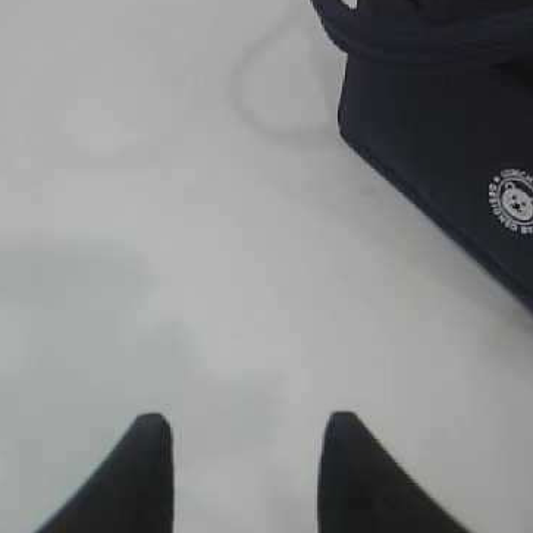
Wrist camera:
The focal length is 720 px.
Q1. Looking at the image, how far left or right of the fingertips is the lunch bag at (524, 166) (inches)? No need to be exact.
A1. right: 5 inches

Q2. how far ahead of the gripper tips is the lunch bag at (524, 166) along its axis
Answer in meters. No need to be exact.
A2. 0.24 meters

